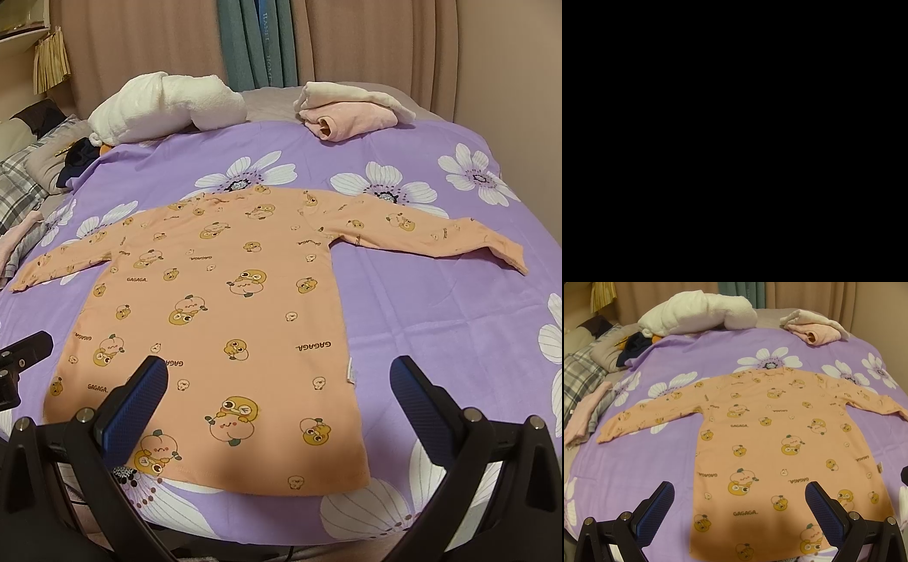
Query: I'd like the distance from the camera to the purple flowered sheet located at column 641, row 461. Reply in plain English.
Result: Relative to the camera, the purple flowered sheet located at column 641, row 461 sits at a depth of 27.8 centimeters.
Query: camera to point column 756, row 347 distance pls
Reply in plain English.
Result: The distance between the lens and point column 756, row 347 is 57.0 centimeters.
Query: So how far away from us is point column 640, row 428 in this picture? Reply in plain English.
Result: From the viewpoint of this photo, point column 640, row 428 is 33.7 centimeters away.
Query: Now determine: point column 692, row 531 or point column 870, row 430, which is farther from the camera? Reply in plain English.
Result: Of point column 692, row 531 and point column 870, row 430, the more remote from the camera is point column 870, row 430.
